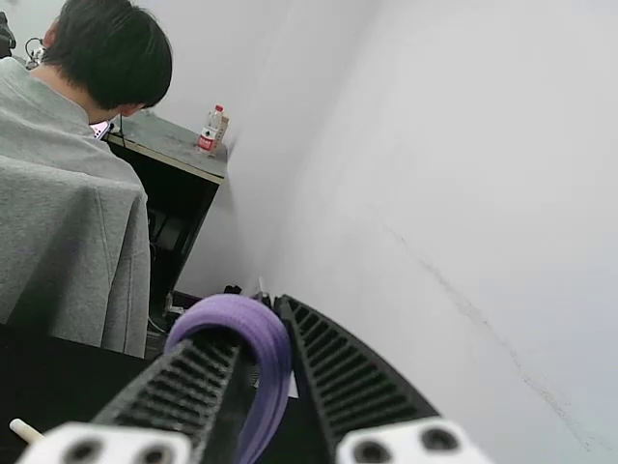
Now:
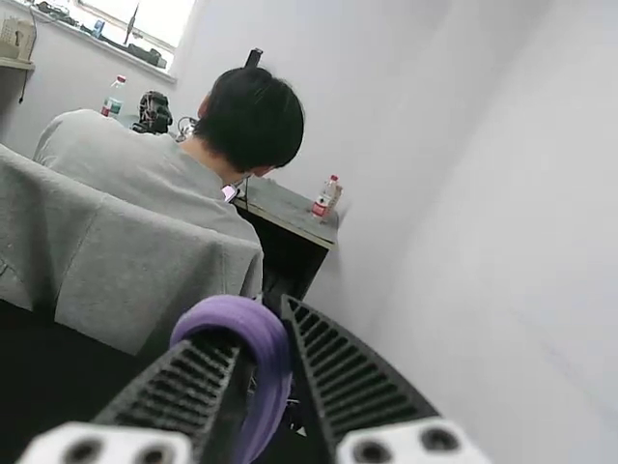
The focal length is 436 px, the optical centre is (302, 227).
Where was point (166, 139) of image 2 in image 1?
[11, 64]
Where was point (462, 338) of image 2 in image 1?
[351, 262]
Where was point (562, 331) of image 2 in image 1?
[438, 248]
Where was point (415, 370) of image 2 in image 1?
[310, 295]
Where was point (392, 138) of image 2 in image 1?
[277, 65]
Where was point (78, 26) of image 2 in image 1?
out of view
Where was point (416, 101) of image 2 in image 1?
[299, 25]
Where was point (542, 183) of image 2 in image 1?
[419, 111]
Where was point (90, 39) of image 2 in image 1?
out of view
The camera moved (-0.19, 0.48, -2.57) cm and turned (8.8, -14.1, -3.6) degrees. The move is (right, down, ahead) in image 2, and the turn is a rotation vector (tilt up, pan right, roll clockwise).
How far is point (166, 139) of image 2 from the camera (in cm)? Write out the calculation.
Same point in image 1: (11, 64)
Lens distortion: small
With the camera's turn undone = (11, 64) rotated by (-8.8, 14.1, 3.6) degrees = (162, 139)
Disparity in x = 162 - 166 = -4 px, too small to triangulate
Depth by eye ≈ 77.3 cm
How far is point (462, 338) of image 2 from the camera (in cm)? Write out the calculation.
Same point in image 1: (351, 262)
Lens distortion: small
With the camera's turn undone = (351, 262) rotated by (-8.8, 14.1, 3.6) degrees = (463, 342)
Disparity in y = 342 - 338 = 4 px, too small to triangulate
Depth by eye ≈ 105.2 cm
